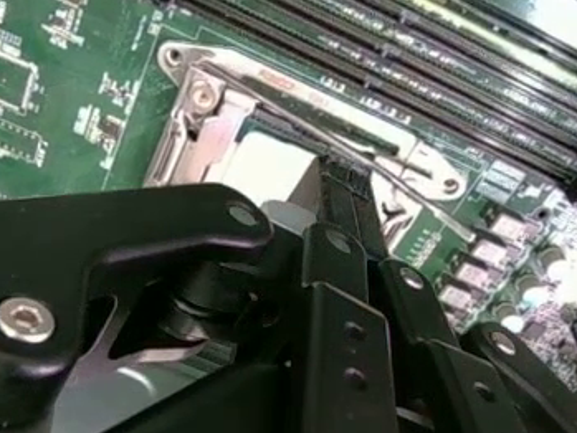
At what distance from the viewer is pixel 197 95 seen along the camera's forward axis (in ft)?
0.634

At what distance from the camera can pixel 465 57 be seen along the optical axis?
0.184 metres

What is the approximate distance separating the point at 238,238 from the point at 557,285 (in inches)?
6.15

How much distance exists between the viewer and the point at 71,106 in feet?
0.666

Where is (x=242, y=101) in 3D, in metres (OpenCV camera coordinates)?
(-0.014, -0.033, 0.192)

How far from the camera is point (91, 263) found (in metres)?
0.087

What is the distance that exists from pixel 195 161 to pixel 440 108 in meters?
0.075

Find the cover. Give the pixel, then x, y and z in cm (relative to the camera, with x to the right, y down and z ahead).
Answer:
(220,133), at (-2.0, -2.5, 19.6)

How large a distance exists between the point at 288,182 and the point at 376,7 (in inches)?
2.23

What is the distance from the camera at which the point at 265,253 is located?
11.7 centimetres

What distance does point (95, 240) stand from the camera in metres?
0.091

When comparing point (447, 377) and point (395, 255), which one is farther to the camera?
point (395, 255)

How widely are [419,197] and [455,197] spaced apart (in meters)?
0.013

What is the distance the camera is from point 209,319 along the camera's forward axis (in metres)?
0.114

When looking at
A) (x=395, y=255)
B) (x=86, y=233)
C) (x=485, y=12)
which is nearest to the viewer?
(x=86, y=233)

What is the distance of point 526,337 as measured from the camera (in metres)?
0.238

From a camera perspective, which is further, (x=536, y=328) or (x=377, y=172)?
(x=536, y=328)

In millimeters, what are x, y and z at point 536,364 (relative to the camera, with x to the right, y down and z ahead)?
(45, 27, 119)
